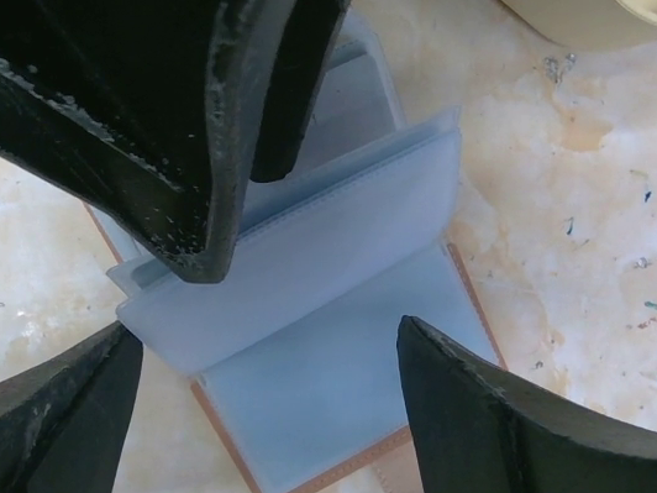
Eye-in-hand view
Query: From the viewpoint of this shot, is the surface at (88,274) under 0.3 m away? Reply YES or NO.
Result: YES
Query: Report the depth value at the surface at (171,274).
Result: Roughly 13 cm from the viewpoint.
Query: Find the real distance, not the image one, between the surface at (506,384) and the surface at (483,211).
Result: Somewhere around 11 cm.
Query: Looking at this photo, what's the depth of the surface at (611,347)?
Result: Close to 22 cm.
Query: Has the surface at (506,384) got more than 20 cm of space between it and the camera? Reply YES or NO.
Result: NO
